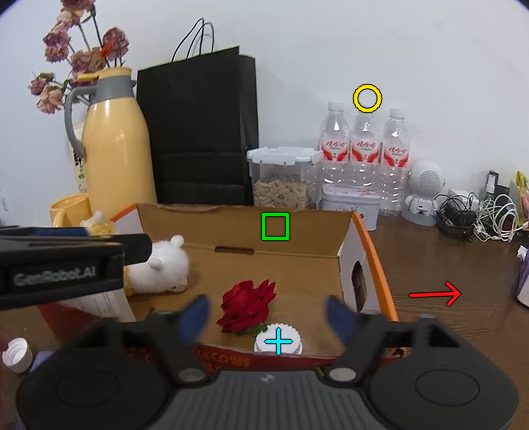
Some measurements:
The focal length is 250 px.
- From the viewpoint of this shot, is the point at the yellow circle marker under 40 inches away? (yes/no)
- Yes.
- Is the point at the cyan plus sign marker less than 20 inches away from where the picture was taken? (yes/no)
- Yes.
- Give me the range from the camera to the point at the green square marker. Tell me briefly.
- Estimated at 13.7 inches.
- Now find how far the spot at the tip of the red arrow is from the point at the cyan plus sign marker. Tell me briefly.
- Looks like 10.1 inches.
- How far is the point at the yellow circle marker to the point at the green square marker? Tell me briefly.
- Somewhere around 14.1 inches.
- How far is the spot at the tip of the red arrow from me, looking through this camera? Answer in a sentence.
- I'd estimate 10.1 inches.
